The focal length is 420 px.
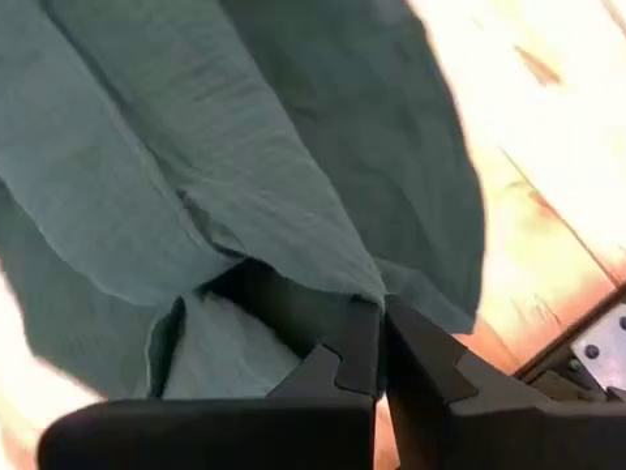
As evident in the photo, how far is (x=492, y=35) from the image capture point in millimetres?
300

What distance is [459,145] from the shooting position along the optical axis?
301mm

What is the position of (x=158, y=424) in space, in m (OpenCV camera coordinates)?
(-0.013, 0.016, 0.035)

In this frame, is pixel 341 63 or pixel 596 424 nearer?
pixel 596 424

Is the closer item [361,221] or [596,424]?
[596,424]

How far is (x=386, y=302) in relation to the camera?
97 millimetres

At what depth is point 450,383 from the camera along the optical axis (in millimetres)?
61

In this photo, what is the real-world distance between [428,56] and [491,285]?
17.2 centimetres

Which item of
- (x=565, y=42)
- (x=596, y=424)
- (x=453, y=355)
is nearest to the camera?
(x=596, y=424)

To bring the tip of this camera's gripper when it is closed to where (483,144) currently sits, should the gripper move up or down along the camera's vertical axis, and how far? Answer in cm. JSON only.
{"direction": "up", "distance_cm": 8.5}

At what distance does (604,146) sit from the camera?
294 mm

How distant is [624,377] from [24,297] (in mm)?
425

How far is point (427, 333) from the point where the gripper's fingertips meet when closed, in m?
0.030

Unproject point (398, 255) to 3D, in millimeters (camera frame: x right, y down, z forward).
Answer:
(61, 14, 296)

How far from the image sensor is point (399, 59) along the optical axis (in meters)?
0.300

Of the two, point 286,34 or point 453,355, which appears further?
point 286,34

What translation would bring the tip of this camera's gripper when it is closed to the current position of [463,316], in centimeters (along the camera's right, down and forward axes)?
(9.2, 4.0, 18.9)

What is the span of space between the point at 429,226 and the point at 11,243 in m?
0.303

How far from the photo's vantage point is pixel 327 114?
0.301 metres

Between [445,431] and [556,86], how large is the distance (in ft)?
1.040

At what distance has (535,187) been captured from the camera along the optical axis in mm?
298

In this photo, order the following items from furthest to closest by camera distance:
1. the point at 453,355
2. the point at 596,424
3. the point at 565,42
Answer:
the point at 565,42, the point at 453,355, the point at 596,424

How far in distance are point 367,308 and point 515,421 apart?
0.171 feet

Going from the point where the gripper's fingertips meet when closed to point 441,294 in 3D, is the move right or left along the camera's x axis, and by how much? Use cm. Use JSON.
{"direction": "right", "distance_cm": 7.5}

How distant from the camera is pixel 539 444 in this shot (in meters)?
0.037

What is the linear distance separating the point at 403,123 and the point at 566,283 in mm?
167

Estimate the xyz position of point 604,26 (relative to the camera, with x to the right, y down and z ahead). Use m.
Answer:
(0.214, -0.153, 0.294)
